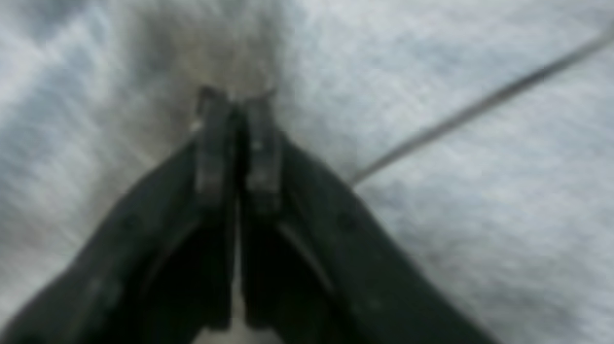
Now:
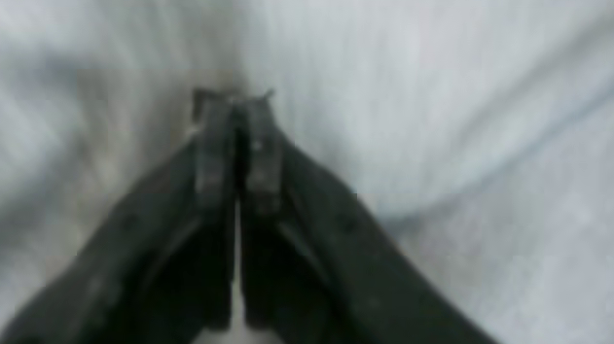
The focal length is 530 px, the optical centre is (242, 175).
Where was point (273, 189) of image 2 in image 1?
on the gripper
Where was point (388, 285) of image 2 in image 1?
on the gripper
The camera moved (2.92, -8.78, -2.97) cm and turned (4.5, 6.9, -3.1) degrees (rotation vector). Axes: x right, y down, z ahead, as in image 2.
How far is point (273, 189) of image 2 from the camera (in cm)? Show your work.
In image 1: it moves with the camera, so can't triangulate
Depth by eye: about 8.8 cm
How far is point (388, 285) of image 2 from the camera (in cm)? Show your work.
In image 1: it moves with the camera, so can't triangulate
Depth by eye: about 7.0 cm
